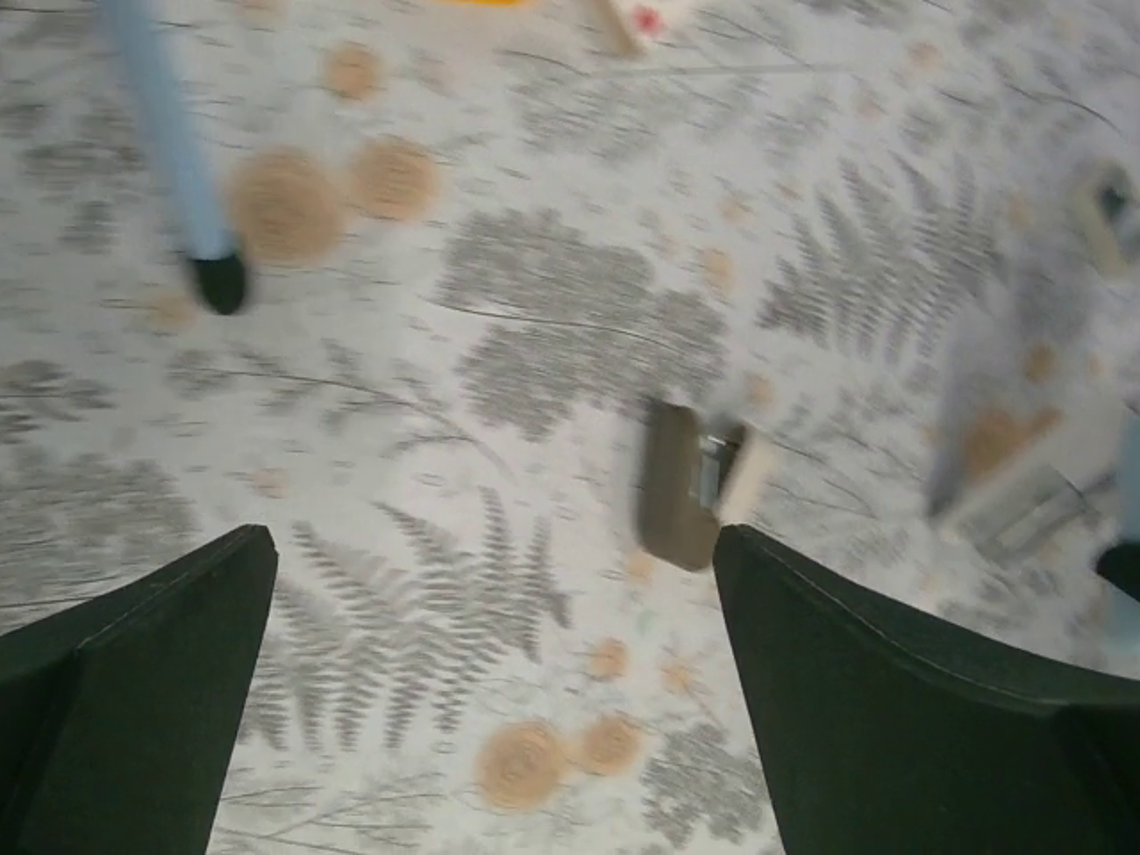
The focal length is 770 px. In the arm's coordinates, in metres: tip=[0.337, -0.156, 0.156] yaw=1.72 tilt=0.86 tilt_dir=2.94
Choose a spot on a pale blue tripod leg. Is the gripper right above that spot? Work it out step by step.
Pale blue tripod leg: pixel (219, 268)
Where the gripper would land: (357, 457)
Error right in the image ≈ -0.047 m
Error up in the image ≈ 0.064 m
Image right, in the arm's axes = (cos(yaw), sin(yaw)) = (cos(1.72), sin(1.72)) = (-0.149, 0.989)
Image up, in the arm's axes = (-sin(yaw), cos(yaw)) = (-0.989, -0.149)
Move = error right × image right + error up × image up = -0.047 × (-0.149, 0.989) + 0.064 × (-0.989, -0.149) = (-0.056, -0.056) m
New position = tip + move = (0.337, -0.156) + (-0.056, -0.056) = (0.281, -0.212) m
Distance to move = √((-0.056)² + (-0.056)²) = 0.079 m
Lined up (within 0.02 m)? 0.079 ≥ 0.02, so no
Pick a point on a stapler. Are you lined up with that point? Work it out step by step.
Stapler: pixel (708, 464)
Where the gripper would land: (357, 457)
Error right in the image ≈ 0.139 m
Error up in the image ≈ -0.006 m
Image right, in the arm's axes = (cos(yaw), sin(yaw)) = (cos(1.72), sin(1.72)) = (-0.149, 0.989)
Image up, in the arm's axes = (-sin(yaw), cos(yaw)) = (-0.989, -0.149)
Move = error right × image right + error up × image up = 0.139 × (-0.149, 0.989) + (-0.006) × (-0.989, -0.149) = (-0.015, 0.138) m
New position = tip + move = (0.337, -0.156) + (-0.015, 0.138) = (0.322, -0.018) m
Distance to move = √((-0.015)² + 0.138²) = 0.139 m
Lined up (within 0.02 m)? 0.139 ≥ 0.02, so no
